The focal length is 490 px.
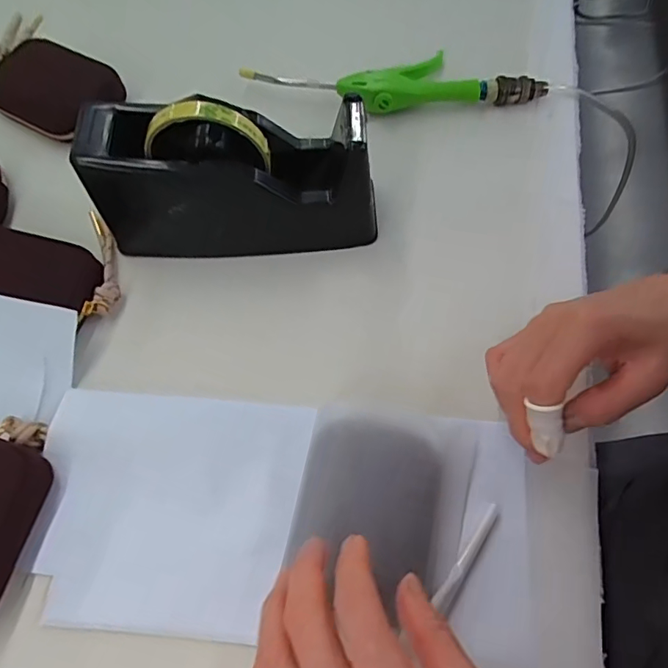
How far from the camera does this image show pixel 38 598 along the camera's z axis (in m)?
0.304

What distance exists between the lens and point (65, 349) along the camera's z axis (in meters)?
0.359

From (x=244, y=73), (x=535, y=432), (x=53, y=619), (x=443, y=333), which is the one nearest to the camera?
(x=535, y=432)

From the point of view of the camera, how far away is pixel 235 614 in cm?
29.0

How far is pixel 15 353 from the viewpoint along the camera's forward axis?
36.4 centimetres

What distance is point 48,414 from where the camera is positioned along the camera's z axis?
353 mm

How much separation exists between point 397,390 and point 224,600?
200 millimetres

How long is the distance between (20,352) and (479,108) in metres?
0.428

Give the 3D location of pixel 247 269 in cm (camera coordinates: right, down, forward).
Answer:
(-6.7, -5.1, 40.0)

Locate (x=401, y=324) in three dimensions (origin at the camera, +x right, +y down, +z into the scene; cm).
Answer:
(5.9, -0.7, 42.1)

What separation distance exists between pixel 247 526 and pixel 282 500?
27 millimetres

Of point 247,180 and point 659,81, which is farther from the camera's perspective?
point 659,81

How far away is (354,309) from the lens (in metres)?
0.414

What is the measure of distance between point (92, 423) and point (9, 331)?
0.299ft

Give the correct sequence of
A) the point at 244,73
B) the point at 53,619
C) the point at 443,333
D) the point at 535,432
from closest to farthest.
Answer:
the point at 535,432, the point at 53,619, the point at 443,333, the point at 244,73

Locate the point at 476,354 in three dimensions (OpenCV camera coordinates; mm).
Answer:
(119, 17, 405)

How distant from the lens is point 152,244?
40.4 cm

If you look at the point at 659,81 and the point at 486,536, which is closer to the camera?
the point at 486,536

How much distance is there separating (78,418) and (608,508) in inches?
16.31

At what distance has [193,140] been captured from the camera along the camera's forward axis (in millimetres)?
357

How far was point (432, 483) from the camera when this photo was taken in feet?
1.015

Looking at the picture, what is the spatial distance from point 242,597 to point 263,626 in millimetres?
84

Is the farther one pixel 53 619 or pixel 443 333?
pixel 443 333
